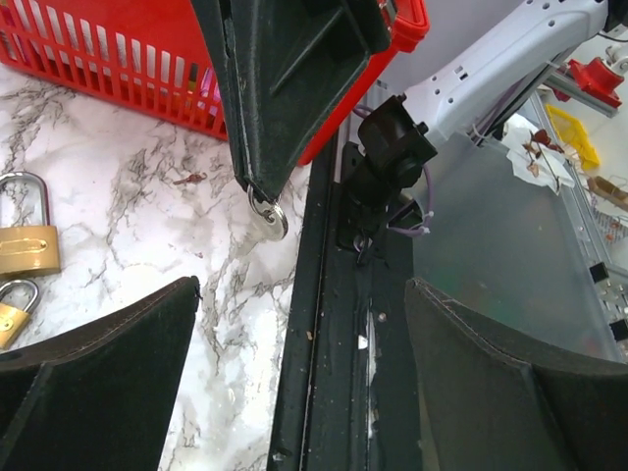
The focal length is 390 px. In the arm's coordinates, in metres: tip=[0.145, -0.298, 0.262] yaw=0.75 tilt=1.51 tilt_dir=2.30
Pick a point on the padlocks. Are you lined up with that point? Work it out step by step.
Padlocks: pixel (25, 245)
Where the gripper would land if lowered straight down: (208, 416)
Error right in the image: about -0.181 m
Error up in the image: about 0.118 m
Image right, in the arm's axes = (cos(yaw), sin(yaw)) = (cos(0.75), sin(0.75)) = (0.732, 0.682)
Image up, in the arm's axes = (-sin(yaw), cos(yaw)) = (-0.682, 0.732)
Move = error right * image right + error up * image up = -0.181 * (0.732, 0.682) + 0.118 * (-0.682, 0.732) = (-0.213, -0.037) m
Goal = tip + move = (0.145, -0.298) + (-0.213, -0.037) = (-0.068, -0.335) m
Distance to move = sqrt((-0.213)^2 + (-0.037)^2) = 0.216 m
Lined up (within 0.02 m)? 0.216 >= 0.02, so no
